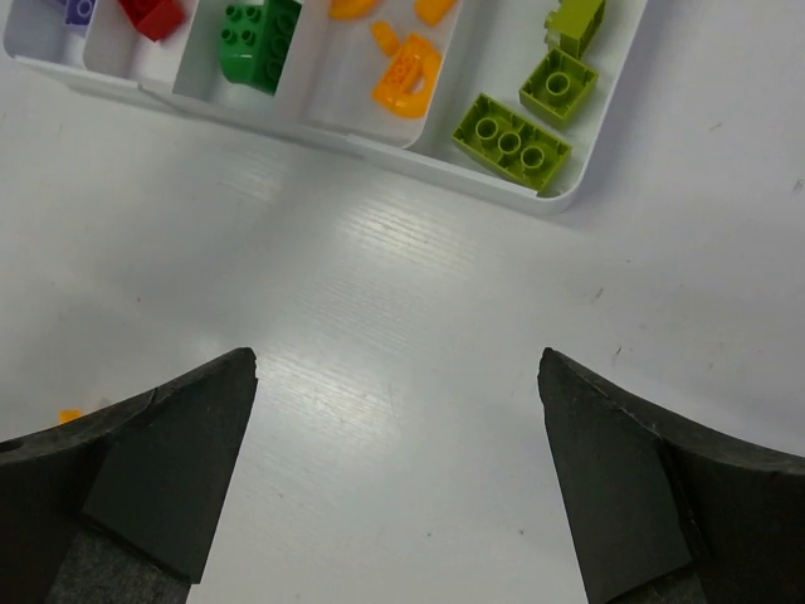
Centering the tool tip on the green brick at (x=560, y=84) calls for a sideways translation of 8.9cm to the right.
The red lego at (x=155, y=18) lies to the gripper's left.
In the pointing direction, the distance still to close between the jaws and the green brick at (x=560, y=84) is 19.8cm.
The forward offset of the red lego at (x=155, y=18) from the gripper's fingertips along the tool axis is 30.1cm.
